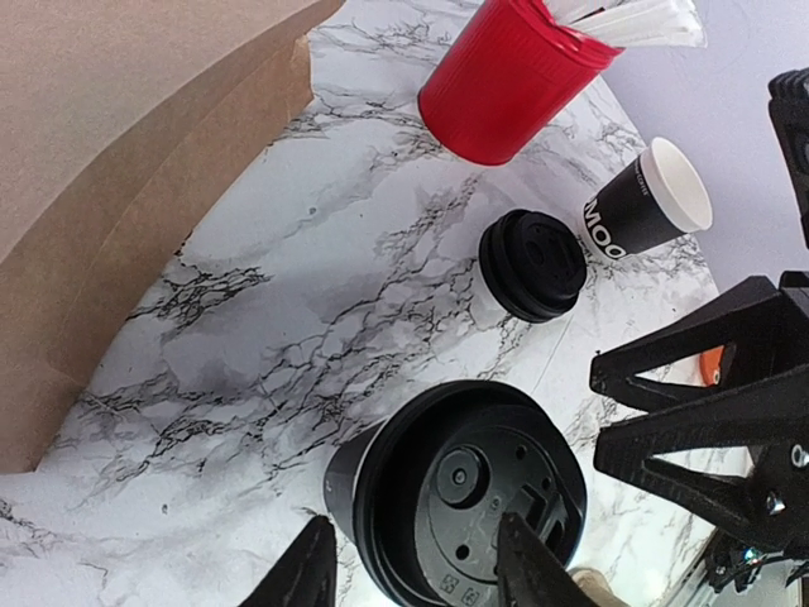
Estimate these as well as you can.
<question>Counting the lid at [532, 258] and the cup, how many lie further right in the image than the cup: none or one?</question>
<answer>none</answer>
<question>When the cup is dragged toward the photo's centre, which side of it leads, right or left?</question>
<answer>left</answer>
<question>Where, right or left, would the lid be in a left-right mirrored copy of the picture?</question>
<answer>left</answer>
